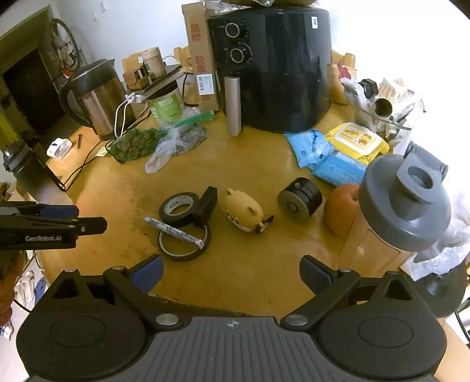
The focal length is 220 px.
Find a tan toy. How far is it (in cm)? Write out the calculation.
Pixel: (243, 211)
Endpoints: (234, 224), (254, 200)
Apparent size = sqrt((254 - 234)^2 + (224 - 200)^2) = 31 px
Real size ≈ 4.7 cm
Depth = focal length * real size / apparent size = 220 * 4.7 / 31 = 33.4 cm
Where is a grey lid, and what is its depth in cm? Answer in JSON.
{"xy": [404, 199], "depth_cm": 11.3}
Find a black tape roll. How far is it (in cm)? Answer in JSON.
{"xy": [180, 219], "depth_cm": 33.7}
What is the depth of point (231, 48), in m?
0.36
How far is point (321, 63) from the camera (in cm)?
37.2
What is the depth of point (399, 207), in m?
0.12
